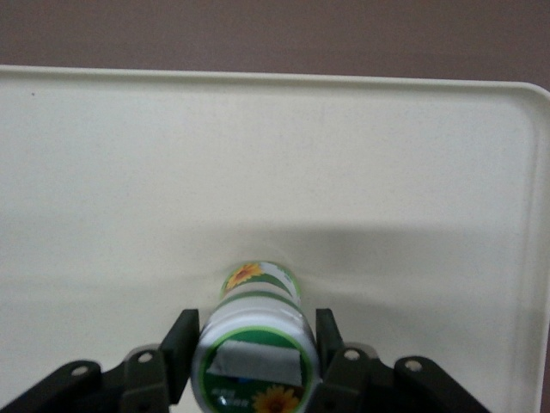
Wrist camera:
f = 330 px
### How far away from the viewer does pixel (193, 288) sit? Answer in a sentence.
From the viewpoint of this photo, pixel (193, 288) is 21.7 centimeters away.

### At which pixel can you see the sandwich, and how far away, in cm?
I don't see any sandwich in this image.

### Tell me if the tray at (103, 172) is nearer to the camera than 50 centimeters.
Yep

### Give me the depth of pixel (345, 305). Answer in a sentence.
The range from the camera to pixel (345, 305) is 22.0 centimeters.

